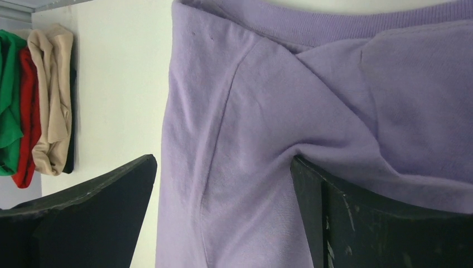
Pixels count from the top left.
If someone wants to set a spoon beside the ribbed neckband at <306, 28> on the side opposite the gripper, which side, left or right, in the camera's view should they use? right
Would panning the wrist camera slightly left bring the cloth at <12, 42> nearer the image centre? yes
